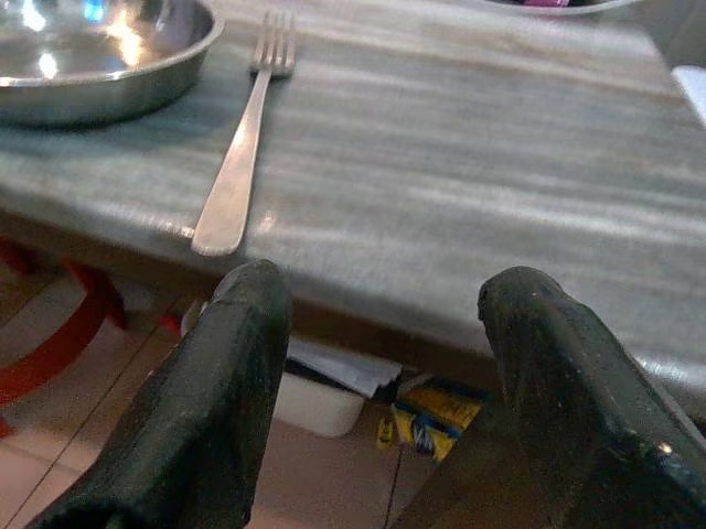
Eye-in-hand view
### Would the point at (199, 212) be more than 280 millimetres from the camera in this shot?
no

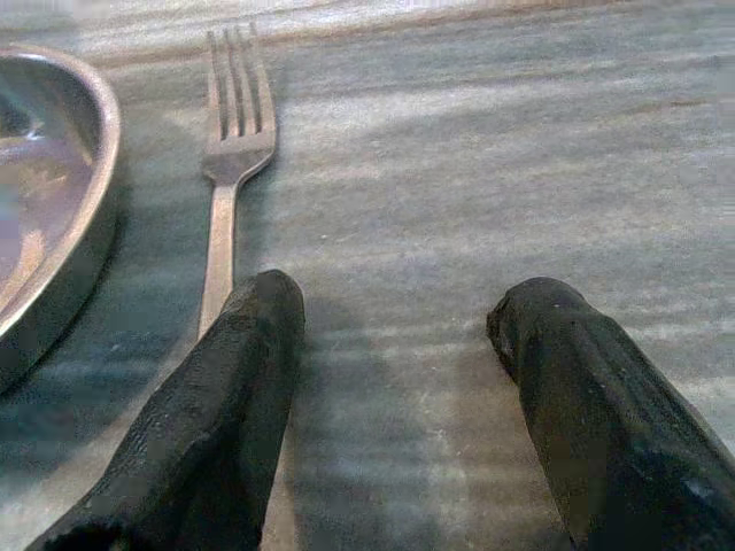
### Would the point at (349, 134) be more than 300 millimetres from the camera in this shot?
no

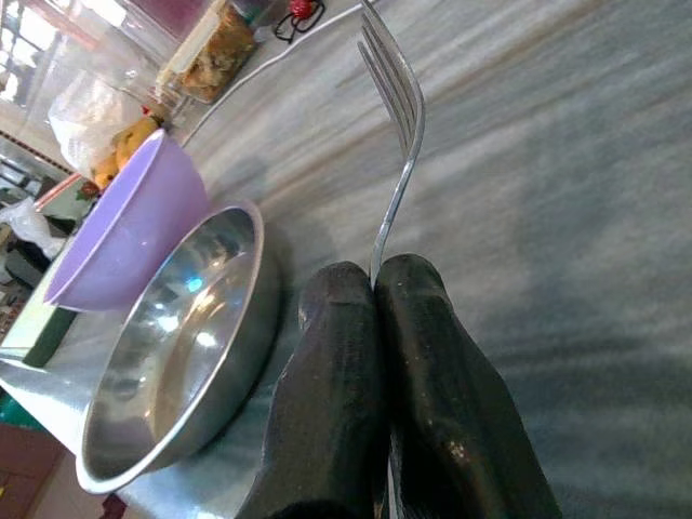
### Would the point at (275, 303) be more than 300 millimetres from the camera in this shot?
no

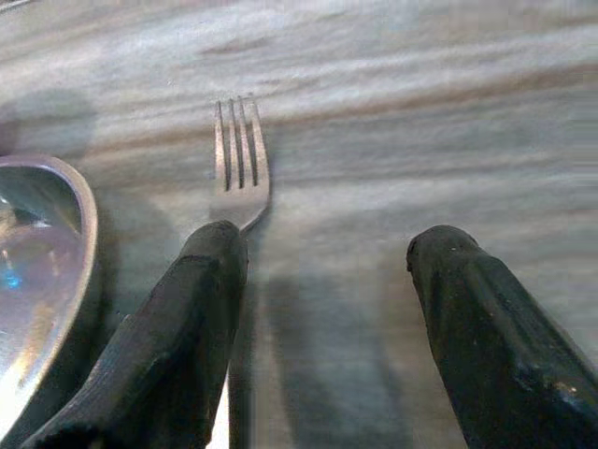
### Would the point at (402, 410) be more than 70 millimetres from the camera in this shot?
yes

